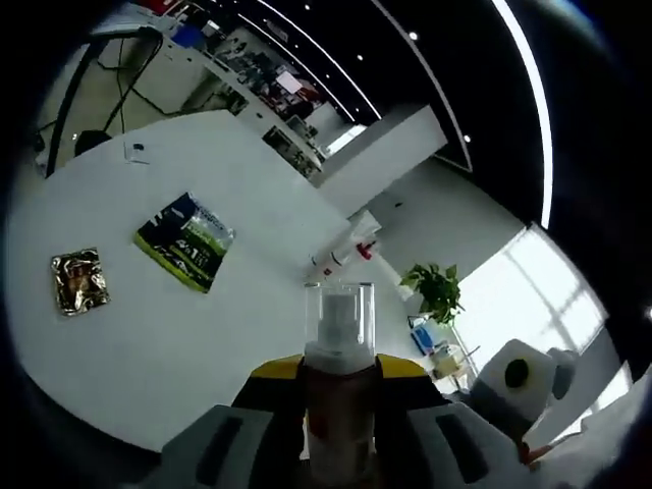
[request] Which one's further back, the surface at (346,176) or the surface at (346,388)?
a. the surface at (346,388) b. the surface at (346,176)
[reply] b.
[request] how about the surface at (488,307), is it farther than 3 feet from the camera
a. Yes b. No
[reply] a.
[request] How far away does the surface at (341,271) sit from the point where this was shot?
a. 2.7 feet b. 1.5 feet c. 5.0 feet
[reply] b.
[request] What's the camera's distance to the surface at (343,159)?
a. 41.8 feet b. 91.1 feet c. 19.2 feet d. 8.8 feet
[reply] d.
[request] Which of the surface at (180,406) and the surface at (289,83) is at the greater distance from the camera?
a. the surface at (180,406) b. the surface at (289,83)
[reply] b.
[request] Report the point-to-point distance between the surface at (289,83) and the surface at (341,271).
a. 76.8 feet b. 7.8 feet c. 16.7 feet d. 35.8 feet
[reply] c.
